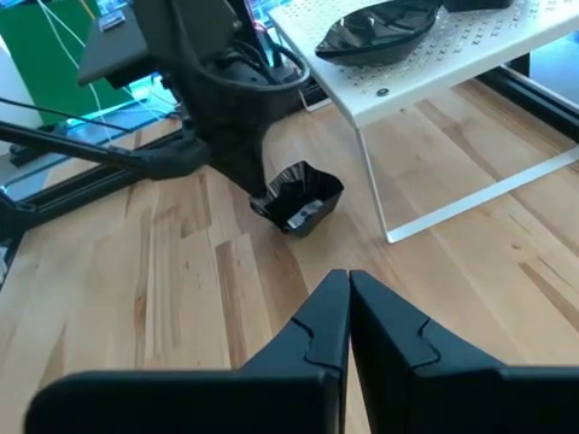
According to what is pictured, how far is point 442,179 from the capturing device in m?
0.421

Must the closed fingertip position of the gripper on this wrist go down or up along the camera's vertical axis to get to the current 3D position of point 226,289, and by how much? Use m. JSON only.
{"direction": "down", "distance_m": 0.059}

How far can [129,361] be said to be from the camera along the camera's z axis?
15.74 inches

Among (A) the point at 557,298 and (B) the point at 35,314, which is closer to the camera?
(A) the point at 557,298

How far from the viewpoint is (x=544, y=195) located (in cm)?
35.9

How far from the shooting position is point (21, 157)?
3263 millimetres

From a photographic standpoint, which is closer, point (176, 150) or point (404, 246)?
point (176, 150)

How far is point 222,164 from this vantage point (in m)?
0.383

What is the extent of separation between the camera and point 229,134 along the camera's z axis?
35.8 centimetres

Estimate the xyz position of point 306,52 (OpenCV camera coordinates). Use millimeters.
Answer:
(18, -162, 384)

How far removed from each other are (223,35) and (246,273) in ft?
0.780

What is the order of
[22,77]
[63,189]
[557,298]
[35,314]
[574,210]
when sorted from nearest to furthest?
[557,298] < [574,210] < [35,314] < [63,189] < [22,77]

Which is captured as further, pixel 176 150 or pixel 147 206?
pixel 147 206

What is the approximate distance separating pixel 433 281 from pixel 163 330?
0.901 ft

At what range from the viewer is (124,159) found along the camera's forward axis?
0.614 metres

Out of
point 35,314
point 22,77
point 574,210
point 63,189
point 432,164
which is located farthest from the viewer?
point 22,77

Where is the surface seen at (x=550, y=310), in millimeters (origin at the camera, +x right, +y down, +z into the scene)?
(203, 73, 288)

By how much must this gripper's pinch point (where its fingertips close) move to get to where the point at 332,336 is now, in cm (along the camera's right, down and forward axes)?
(-1.0, 0.2, -4.2)

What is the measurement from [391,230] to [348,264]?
5.8 centimetres

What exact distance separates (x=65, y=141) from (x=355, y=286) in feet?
2.011

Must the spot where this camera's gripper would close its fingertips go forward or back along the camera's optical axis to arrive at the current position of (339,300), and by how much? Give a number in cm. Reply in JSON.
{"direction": "back", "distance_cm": 2.6}

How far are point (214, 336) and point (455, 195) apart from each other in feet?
0.929

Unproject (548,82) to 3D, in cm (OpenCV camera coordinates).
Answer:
(122.7, -63.9, 176.1)

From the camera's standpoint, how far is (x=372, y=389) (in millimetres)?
78

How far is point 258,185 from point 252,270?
0.306 ft

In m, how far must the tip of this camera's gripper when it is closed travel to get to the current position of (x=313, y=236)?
0.320

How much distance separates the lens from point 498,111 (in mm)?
463
